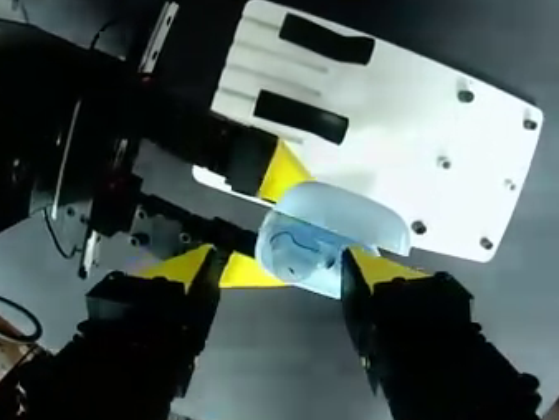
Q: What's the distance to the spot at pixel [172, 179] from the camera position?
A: About 0.295 metres from the camera.
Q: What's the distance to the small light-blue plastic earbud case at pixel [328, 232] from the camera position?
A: About 0.116 metres from the camera.
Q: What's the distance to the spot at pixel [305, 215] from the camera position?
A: About 0.110 metres from the camera.
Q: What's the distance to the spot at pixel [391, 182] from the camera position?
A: About 0.284 metres from the camera.
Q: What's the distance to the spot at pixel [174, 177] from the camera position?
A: About 0.294 metres from the camera.
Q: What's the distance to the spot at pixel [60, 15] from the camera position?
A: About 0.250 metres from the camera.
